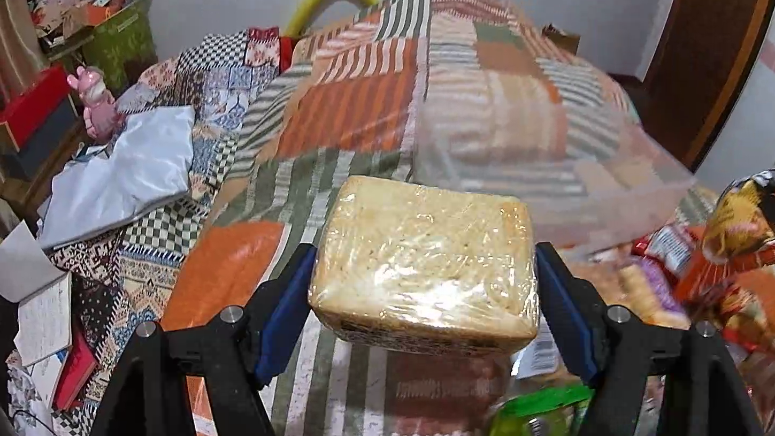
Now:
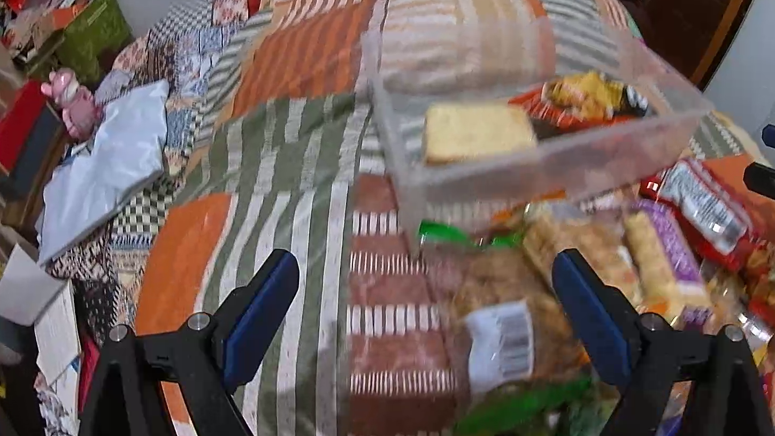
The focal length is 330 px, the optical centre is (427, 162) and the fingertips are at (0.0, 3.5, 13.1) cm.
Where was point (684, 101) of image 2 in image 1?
[672, 177]
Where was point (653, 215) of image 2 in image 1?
[643, 267]
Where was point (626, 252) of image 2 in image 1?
[622, 293]
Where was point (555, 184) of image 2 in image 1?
[566, 239]
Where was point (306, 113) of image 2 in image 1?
[354, 164]
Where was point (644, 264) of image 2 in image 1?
[637, 300]
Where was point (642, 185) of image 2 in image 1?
[634, 245]
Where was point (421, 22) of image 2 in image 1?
[458, 98]
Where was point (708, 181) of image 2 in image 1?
[688, 241]
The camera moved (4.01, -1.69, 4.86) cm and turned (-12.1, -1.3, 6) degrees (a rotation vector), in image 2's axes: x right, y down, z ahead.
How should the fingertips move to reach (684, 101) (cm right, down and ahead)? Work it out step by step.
Match in image 1: (672, 177)
Lens distortion: too large to triangulate
Depth ≈ 21.6 cm
Right of the camera ≈ 22.1 cm
Down from the camera ≈ -5.2 cm
Offset = (right, down, depth) - fingertips = (22.1, -5.2, 21.6) - (0.0, 3.5, 13.1) = (22.1, -8.7, 8.5) cm
Between the fingers? no
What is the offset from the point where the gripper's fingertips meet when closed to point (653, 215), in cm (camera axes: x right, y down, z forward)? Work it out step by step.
Match in image 1: (643, 267)
Lens distortion: too large to triangulate
Depth ≈ 17.1 cm
Right of the camera ≈ 14.3 cm
Down from the camera ≈ 3.4 cm
Offset = (right, down, depth) - fingertips = (14.3, 3.4, 17.1) - (0.0, 3.5, 13.1) = (14.3, -0.1, 4.0) cm
Between the fingers? no
